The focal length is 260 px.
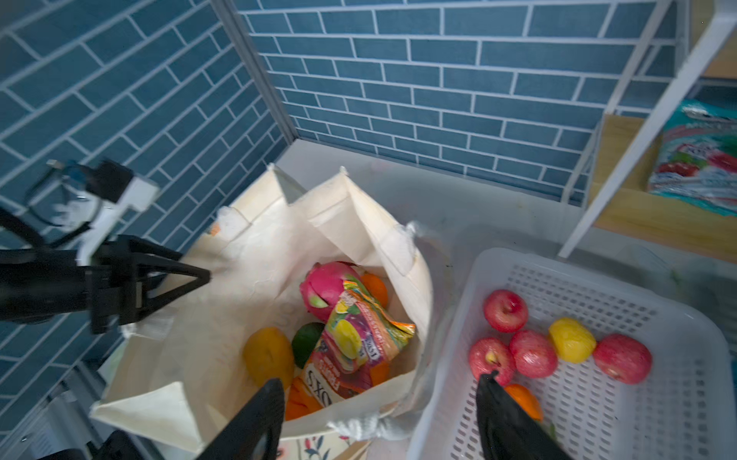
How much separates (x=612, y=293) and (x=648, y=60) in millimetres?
288

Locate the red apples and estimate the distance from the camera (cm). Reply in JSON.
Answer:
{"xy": [505, 311], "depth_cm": 38.4}

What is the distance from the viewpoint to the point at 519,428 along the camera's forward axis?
6.7 cm

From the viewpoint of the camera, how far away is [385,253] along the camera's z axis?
0.26 metres

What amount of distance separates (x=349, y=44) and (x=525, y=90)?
0.35 m

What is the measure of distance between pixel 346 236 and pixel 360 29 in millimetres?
405

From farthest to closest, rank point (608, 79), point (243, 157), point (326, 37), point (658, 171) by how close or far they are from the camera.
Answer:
point (243, 157) > point (326, 37) > point (608, 79) > point (658, 171)

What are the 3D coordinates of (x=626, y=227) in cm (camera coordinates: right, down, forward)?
(30.2, -1.6, 31.1)

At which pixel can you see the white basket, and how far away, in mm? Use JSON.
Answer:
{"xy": [458, 319], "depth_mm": 352}

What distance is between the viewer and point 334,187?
0.907ft

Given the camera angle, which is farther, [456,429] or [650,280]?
[650,280]

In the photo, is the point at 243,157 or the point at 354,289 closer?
the point at 354,289

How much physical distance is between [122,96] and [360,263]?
0.57m

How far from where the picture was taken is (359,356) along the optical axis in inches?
11.80

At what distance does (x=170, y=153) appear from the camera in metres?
0.60

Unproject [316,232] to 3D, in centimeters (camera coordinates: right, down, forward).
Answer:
(-8.5, -1.0, 38.2)

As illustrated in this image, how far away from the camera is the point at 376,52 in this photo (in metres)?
0.52

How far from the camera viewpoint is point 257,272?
376mm

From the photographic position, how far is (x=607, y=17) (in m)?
0.33
